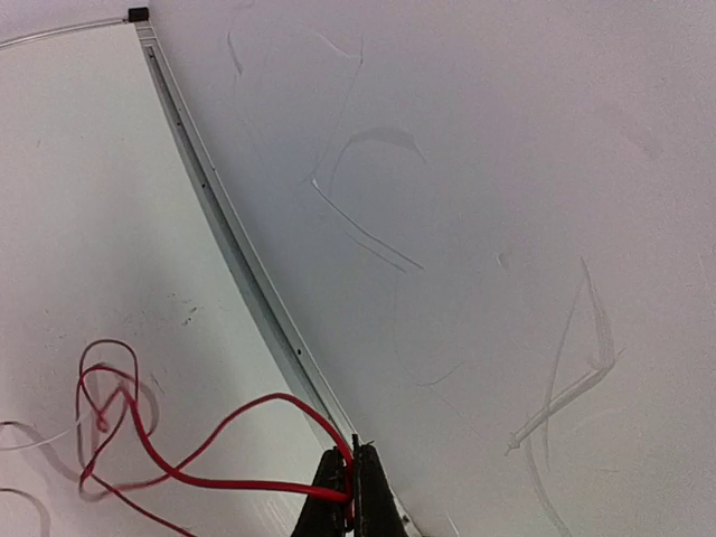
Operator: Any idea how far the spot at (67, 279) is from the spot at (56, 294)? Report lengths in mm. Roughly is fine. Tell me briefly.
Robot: roughly 16 mm
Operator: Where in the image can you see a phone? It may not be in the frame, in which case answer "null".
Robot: null
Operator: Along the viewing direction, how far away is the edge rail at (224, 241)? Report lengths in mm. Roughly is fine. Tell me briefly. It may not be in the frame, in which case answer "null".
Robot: Its depth is about 328 mm.
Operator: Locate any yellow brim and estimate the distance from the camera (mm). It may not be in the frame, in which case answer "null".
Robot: null
